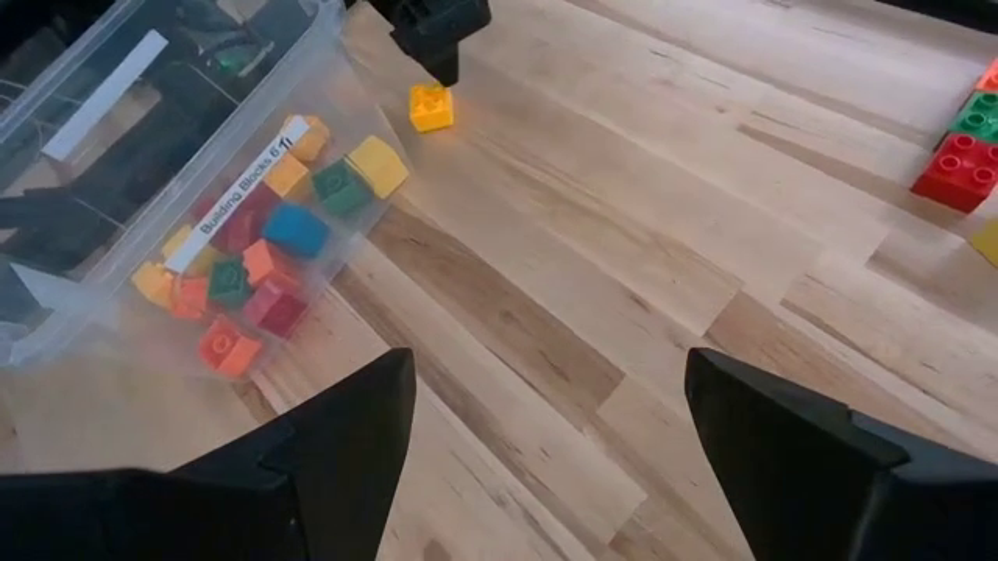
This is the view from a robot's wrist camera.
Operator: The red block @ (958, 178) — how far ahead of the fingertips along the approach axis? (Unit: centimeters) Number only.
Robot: 18.3
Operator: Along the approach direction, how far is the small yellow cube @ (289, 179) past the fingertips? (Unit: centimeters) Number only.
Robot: 22.1
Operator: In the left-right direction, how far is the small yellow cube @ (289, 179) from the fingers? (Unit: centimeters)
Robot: left 14.7
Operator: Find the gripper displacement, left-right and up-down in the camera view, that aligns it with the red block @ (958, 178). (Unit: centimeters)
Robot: right 23.6 and up 1.1
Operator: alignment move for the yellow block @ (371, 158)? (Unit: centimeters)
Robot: left 10.9 and up 1.0
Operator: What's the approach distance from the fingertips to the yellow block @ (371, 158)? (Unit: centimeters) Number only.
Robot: 27.5
